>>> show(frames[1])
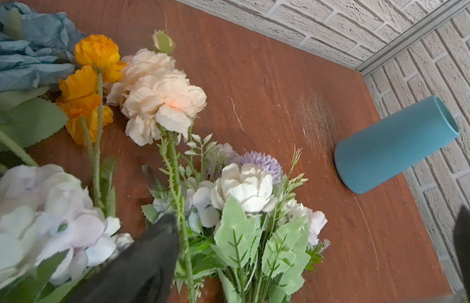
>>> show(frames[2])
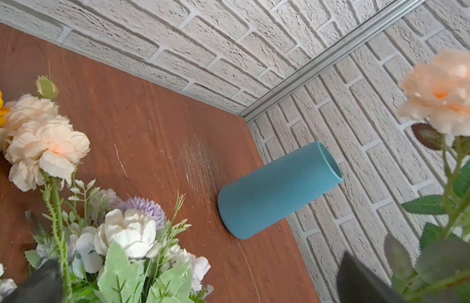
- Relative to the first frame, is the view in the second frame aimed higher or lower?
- higher
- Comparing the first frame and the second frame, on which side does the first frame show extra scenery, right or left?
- left
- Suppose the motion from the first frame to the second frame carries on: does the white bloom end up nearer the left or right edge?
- left
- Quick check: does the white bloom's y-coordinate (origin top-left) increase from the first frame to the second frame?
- yes
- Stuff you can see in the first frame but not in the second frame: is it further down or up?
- down
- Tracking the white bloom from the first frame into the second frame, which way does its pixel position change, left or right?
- left
